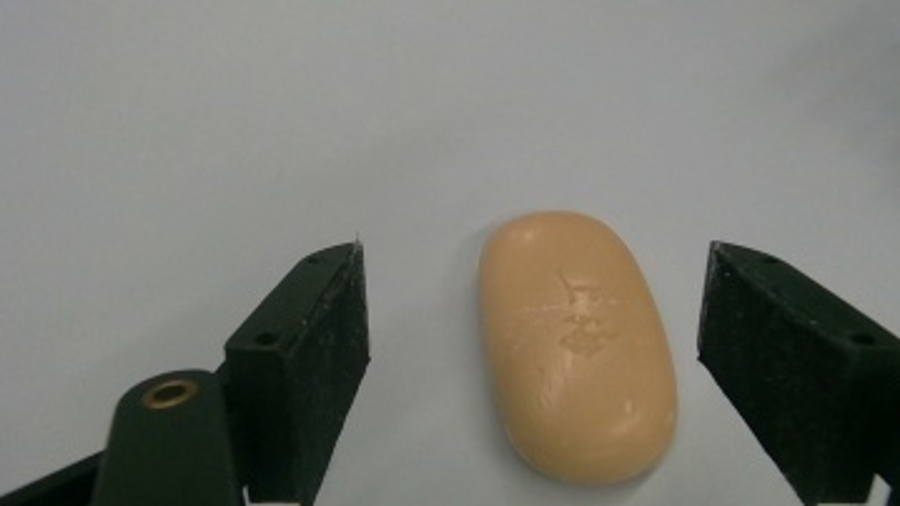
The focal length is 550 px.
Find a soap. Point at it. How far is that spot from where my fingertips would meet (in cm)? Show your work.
Where the fingertips would meet: pixel (522, 284), depth: about 11.4 cm
Soap: pixel (577, 346), depth: about 16.1 cm
Ahead = object depth - fingertip depth = 16.1 - 11.4 = 4.7 cm
Right of the fingertips: about 2.0 cm
Down from the fingertips: about 2.2 cm
Distance = sqrt(ahead^2 + right^2 + down^2) = sqrt(4.7^2 + 2.0^2 + 2.2^2) = 5.6 cm
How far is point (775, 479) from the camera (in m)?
0.168
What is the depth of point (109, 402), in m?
0.166
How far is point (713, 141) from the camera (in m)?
0.250
